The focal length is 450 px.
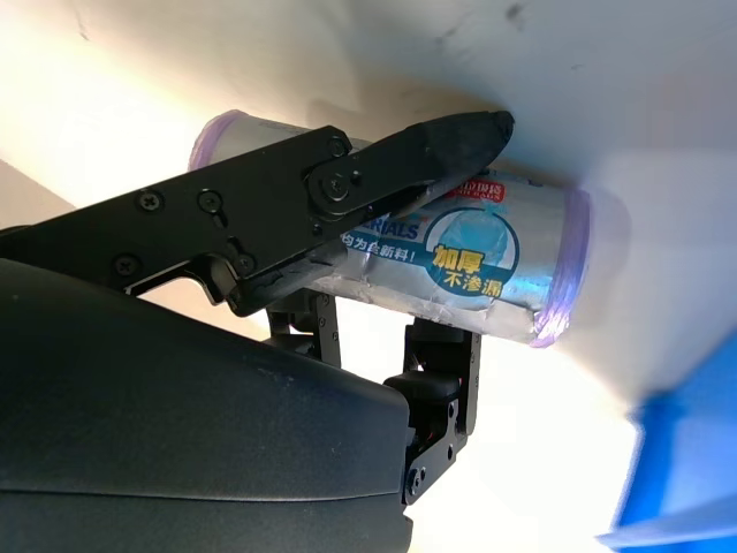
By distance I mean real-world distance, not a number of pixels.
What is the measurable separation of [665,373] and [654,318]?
0.123 ft

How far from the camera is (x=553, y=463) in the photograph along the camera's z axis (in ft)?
1.065

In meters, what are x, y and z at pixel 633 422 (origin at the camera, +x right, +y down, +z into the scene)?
(0.128, 0.072, 0.224)

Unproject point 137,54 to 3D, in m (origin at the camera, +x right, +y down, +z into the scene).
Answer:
(-0.105, -0.098, 0.196)

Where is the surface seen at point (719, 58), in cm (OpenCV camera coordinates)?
(6.7, -4.3, 8.9)

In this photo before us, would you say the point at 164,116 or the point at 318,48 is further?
the point at 164,116

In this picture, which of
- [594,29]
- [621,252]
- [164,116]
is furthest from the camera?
[164,116]

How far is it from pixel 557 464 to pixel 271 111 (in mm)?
300

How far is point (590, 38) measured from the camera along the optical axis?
0.098 metres

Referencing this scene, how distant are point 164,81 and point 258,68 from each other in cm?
6.7

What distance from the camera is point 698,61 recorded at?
91mm

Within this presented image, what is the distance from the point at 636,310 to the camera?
0.157 metres

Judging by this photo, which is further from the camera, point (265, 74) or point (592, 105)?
point (265, 74)

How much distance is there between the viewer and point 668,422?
18.4 centimetres

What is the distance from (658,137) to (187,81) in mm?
179

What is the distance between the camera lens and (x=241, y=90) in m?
0.177

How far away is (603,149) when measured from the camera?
0.116 meters

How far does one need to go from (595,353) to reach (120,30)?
0.797 ft

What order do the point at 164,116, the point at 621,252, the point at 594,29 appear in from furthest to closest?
the point at 164,116
the point at 621,252
the point at 594,29

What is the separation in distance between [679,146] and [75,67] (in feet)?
0.908

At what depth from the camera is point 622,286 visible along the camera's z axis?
0.151 m

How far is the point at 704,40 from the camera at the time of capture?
8.8 cm
